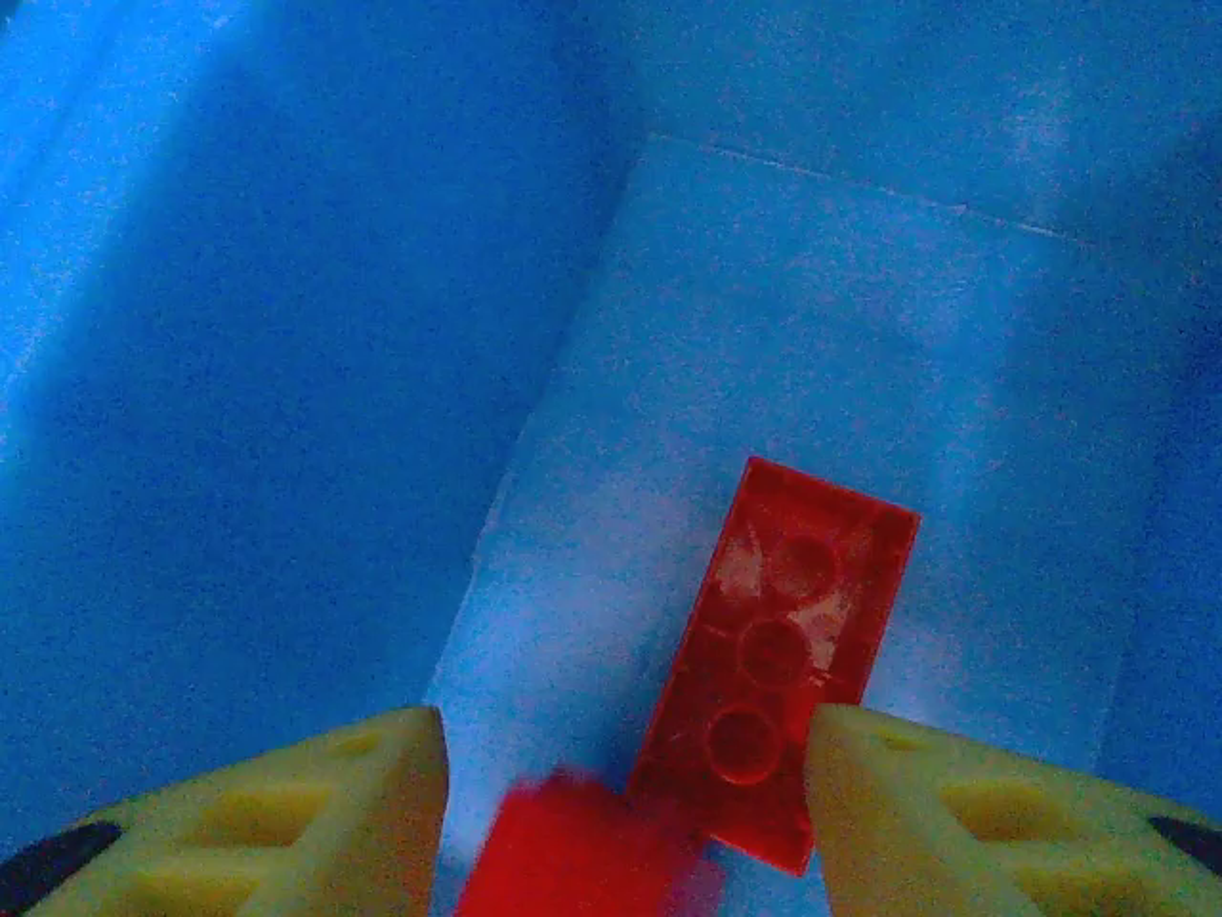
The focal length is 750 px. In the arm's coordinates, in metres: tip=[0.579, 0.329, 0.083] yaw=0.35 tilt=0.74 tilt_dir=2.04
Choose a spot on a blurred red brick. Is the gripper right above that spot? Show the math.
Blurred red brick: at (573, 856)
Where the gripper would land: (646, 725)
Error right in the picture ~ -0.011 m
Error up in the picture ~ -0.018 m
Picture right, in the arm's axes = (cos(yaw), sin(yaw)) = (cos(0.35), sin(0.35)) = (0.939, 0.343)
Picture up, in the arm's axes = (-sin(yaw), cos(yaw)) = (-0.343, 0.939)
Move = error right * picture right + error up * picture up = -0.011 * (0.939, 0.343) + (-0.018) * (-0.343, 0.939) = (-0.004, -0.021) m
New position = tip + move = (0.579, 0.329) + (-0.004, -0.021) = (0.575, 0.308) m
Distance to move = sqrt((-0.004)**2 + (-0.021)**2) = 0.021 m
Lined up (within 0.02 m)? 0.021 >= 0.02, so no
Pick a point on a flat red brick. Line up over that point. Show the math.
Flat red brick: at (774, 660)
Where the gripper would land: (646, 725)
Error right in the picture ~ 0.022 m
Error up in the picture ~ 0.010 m
Picture right, in the arm's axes = (cos(yaw), sin(yaw)) = (cos(0.35), sin(0.35)) = (0.939, 0.343)
Picture up, in the arm's axes = (-sin(yaw), cos(yaw)) = (-0.343, 0.939)
Move = error right * picture right + error up * picture up = 0.022 * (0.939, 0.343) + 0.010 * (-0.343, 0.939) = (0.017, 0.017) m
New position = tip + move = (0.579, 0.329) + (0.017, 0.017) = (0.596, 0.346) m
Distance to move = sqrt(0.017**2 + 0.017**2) = 0.024 m
Already lined up (within 0.02 m)? 0.024 >= 0.02, so no
